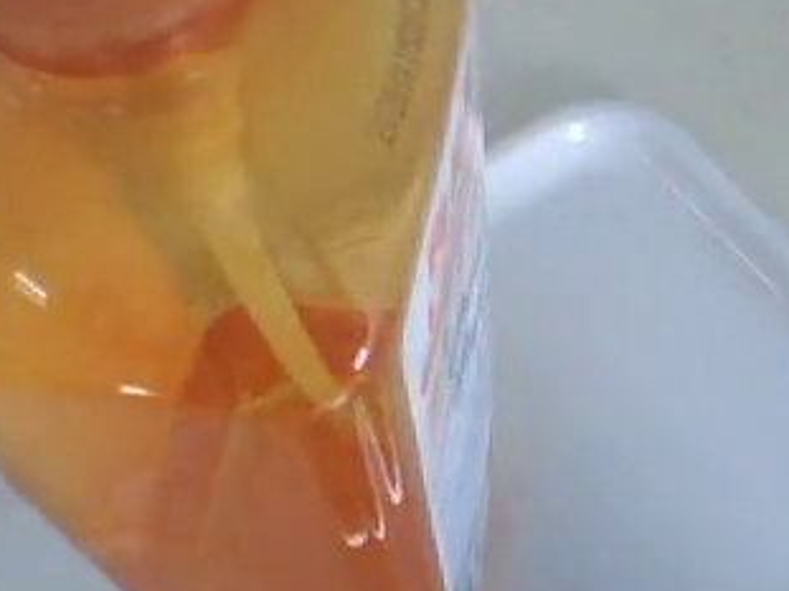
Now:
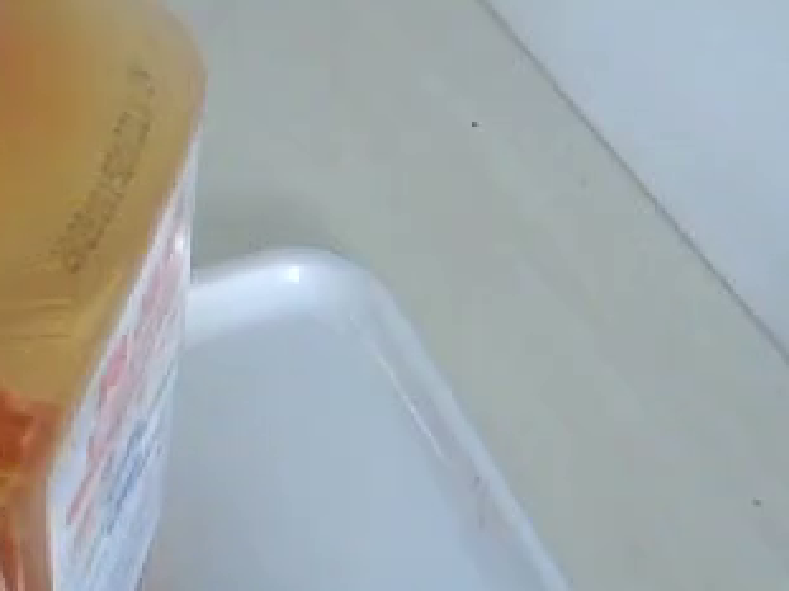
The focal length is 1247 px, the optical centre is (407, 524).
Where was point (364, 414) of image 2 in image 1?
[675, 255]
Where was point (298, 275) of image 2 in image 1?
[581, 132]
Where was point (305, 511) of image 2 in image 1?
[633, 363]
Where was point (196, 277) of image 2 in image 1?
[488, 152]
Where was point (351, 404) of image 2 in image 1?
[660, 248]
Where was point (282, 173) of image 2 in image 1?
[549, 34]
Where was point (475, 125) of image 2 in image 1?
out of view
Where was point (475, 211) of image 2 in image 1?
[757, 18]
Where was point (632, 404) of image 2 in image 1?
out of view
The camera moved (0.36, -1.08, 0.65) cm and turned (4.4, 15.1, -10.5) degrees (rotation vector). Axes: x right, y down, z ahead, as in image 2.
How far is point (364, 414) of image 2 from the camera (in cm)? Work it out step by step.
In image 1: (675, 255)
Lens distortion: small
Without the rotation = (675, 255) rotated by (-4.4, -15.1, 10.5) degrees = (377, 381)
Shift in y = 381 - 414 = -33 px
Pixels from centre = 381 - 524 = -143 px
Depth = (focal length * move down - pixels from centre * move ahead) / shift = (1247 * (-1.08) - (-143) * 0.65) / (-33) = (-1346.76 - (-92.95)) / (-33) = -1253.81 / (-33) = 38.0 cm
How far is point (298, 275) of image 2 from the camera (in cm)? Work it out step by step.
In image 1: (581, 132)
Lens distortion: small
Without the rotation = (581, 132) rotated by (-4.4, -15.1, 10.5) degrees = (310, 245)
Shift in y = 245 - 275 = -30 px
Pixels from centre = 245 - 524 = -279 px
Depth = (focal length * move down - pixels from centre * move ahead) / shift = (1247 * (-1.08) - (-279) * 0.65) / (-30) = (-1346.76 - (-181.35)) / (-30) = -1165.41 / (-30) = 38.8 cm
